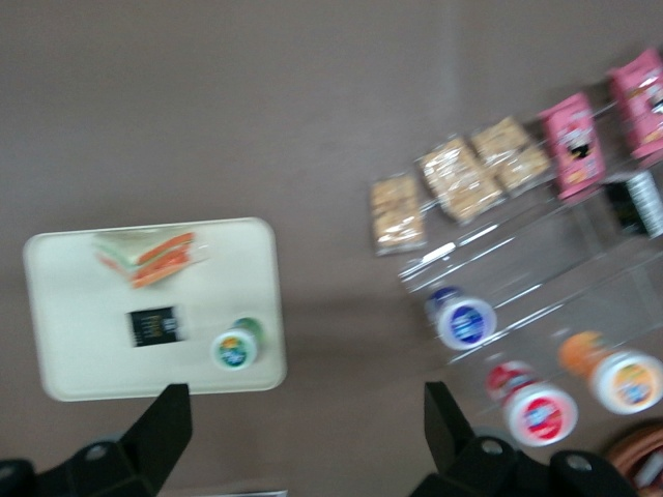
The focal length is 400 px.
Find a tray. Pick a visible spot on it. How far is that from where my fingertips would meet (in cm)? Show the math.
Where the fingertips would meet: pixel (311, 386), depth ≈ 15.5 cm
Tray: pixel (62, 311), depth ≈ 61.9 cm
Forward = object depth − fingertip depth = 61.9 − 15.5 = 46.4 cm
Right of the fingertips ≈ -41.8 cm
Down from the fingertips ≈ 4.4 cm
Total distance = √(forward² + right² + down²) = √(46.4² + (-41.8)² + 4.4²) = 62.6 cm
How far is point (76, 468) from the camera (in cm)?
9.1
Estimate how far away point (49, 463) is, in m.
0.646
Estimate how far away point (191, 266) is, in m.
0.606
